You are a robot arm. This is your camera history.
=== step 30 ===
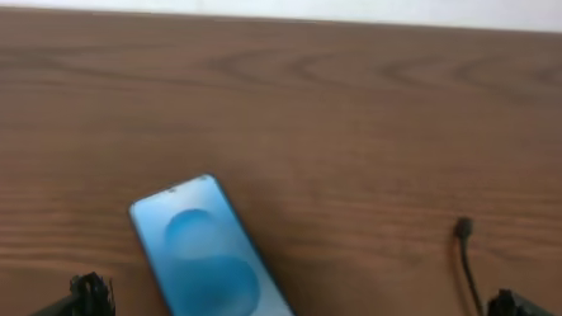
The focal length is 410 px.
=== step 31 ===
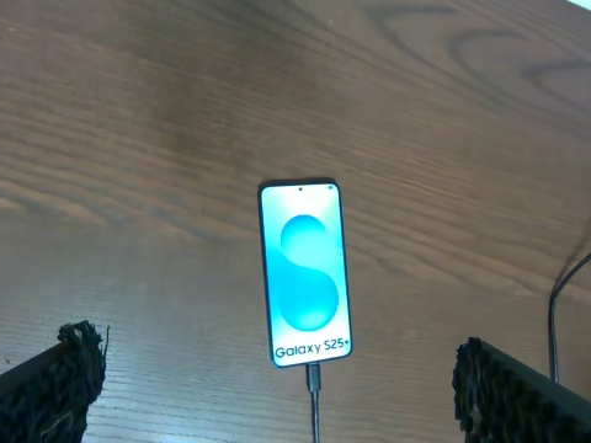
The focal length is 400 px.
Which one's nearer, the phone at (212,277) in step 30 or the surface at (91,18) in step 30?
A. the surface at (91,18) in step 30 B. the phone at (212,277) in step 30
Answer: B.
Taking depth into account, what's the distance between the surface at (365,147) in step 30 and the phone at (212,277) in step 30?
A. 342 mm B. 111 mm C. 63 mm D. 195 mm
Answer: D.
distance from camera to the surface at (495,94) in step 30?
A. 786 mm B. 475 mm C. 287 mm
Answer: B.
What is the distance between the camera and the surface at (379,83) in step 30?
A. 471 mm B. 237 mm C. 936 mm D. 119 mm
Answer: A.
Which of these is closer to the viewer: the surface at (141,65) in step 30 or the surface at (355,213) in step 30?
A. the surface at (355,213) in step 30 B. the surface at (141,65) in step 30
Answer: A.
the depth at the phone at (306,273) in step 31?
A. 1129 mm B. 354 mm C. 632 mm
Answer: B.
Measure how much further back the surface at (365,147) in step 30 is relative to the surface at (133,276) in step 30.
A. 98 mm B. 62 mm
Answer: A.
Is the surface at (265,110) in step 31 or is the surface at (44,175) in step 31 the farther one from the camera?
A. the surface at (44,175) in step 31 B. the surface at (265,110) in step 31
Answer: B.
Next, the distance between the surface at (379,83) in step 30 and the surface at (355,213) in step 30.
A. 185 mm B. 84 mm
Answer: A.
